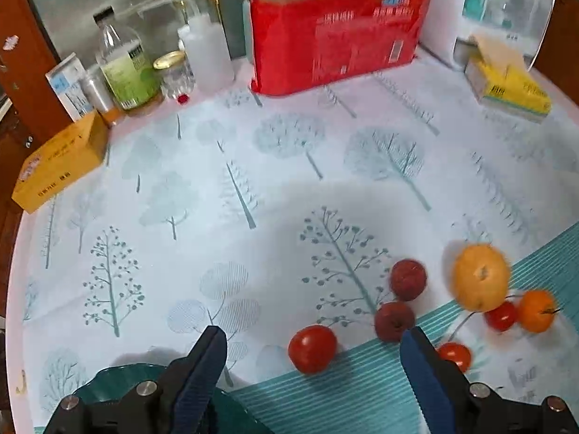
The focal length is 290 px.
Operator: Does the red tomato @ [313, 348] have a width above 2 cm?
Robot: Yes
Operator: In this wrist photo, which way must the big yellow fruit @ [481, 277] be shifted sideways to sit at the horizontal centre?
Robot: left
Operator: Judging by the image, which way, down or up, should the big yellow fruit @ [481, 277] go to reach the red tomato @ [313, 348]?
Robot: down
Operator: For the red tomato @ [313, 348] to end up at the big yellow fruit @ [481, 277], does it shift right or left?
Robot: right
